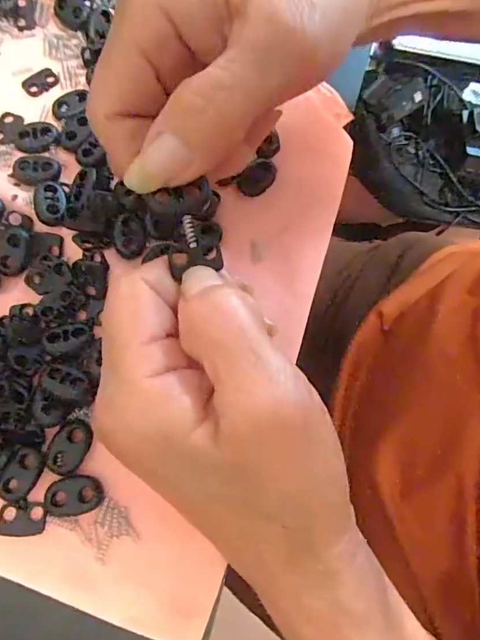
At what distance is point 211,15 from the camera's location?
0.132 m

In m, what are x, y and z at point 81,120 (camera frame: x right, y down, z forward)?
(-0.078, -0.098, 0.220)

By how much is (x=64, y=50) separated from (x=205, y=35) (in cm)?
14.5

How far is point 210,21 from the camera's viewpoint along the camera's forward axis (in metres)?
0.133

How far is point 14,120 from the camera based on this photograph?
0.735 ft

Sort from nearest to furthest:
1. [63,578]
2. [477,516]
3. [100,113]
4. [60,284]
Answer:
[100,113]
[63,578]
[60,284]
[477,516]

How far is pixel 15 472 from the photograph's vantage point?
0.177 meters

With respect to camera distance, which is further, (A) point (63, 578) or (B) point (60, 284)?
(B) point (60, 284)

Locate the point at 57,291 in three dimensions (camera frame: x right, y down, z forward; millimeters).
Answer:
(-81, -13, 199)

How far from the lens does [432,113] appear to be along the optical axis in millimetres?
567

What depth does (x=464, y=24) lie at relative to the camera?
0.710 feet

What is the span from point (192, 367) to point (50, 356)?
86 millimetres

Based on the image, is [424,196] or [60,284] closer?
[60,284]

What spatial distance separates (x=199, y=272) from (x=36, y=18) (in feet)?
0.650

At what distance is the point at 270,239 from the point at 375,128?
17.39 inches

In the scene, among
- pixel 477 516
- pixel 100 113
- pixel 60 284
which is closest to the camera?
pixel 100 113

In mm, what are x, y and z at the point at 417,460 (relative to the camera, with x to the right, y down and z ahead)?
(103, 82, 272)

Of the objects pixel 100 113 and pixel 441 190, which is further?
pixel 441 190

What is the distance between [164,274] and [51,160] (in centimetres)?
11.8

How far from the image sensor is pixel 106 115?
141 mm

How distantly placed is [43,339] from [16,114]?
4.80 inches

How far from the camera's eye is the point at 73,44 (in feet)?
0.783

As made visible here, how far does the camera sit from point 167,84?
0.140 meters
